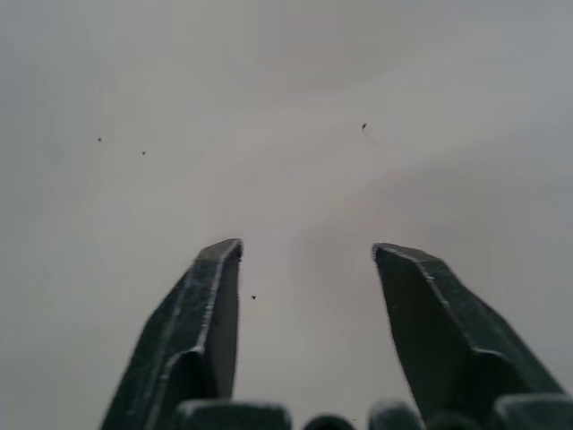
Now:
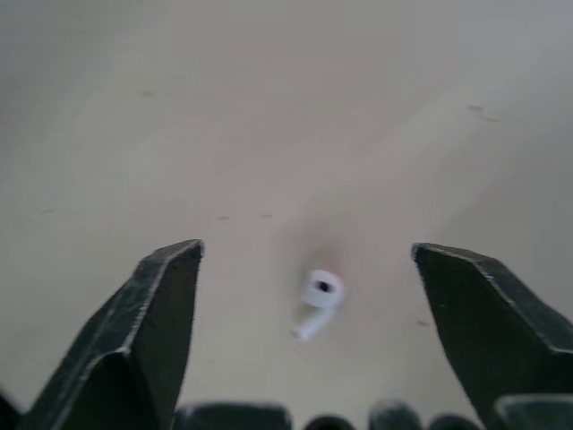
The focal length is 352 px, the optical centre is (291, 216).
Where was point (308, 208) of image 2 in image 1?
[198, 171]
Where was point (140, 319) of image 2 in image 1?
on the gripper
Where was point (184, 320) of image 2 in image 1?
on the gripper
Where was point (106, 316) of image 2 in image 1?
on the gripper
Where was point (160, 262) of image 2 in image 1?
on the gripper
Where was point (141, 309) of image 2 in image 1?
on the gripper
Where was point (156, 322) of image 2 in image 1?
on the gripper
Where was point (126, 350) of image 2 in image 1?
on the gripper
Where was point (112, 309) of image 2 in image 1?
on the gripper
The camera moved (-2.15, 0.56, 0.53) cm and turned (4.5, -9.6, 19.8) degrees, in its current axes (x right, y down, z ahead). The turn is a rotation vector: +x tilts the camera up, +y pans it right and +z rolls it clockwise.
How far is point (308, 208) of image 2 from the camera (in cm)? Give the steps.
Same point in image 1: (198, 171)
Lens distortion: small
With the camera's turn undone = (198, 171) rotated by (-4.5, 9.6, -19.8) degrees = (253, 222)
Disparity in x = 253 - 308 = -55 px
Pixels from centre = 253 - 291 = -38 px
Depth = (focal length * move right - pixels from centre * move ahead) / disparity = (352 * (-2.15) - (-38) * 0.53) / (-55) = (-756.8 - (-20.14)) / (-55) = -736.66 / (-55) = 13.4 cm
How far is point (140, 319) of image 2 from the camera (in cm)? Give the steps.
Same point in image 1: it moves with the camera, so can't triangulate
Depth ≈ 6.3 cm
